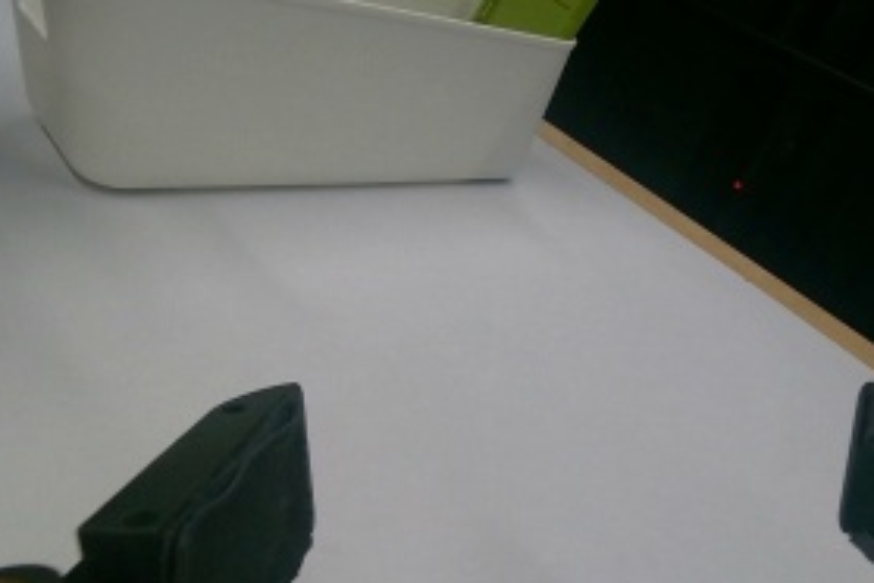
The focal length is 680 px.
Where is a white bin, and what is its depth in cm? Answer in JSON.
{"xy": [195, 92], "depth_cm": 28.4}
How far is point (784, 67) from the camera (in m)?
1.120
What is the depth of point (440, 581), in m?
0.200
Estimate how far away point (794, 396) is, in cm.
36.1
